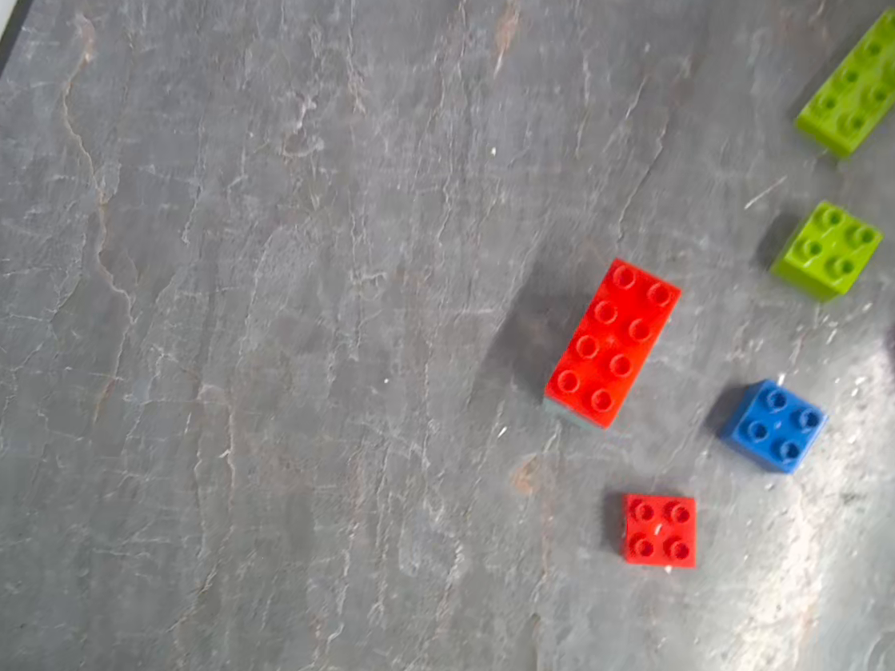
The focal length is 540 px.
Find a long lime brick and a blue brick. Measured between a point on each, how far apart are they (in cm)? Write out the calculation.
Long lime brick: pixel (857, 97), depth ~ 26.8 cm
Blue brick: pixel (777, 423), depth ~ 25.5 cm
Difference in the image plane ~ 16.0 cm
Depth difference = 26.8 - 25.5 = 1.3 cm
Distance = sqrt(difference in the image plane**2 + depth difference**2) = sqrt(16.0**2 + 1.3**2) = 16.1 cm
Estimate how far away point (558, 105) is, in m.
0.304
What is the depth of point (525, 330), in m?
0.298
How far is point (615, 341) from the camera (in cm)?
23.4
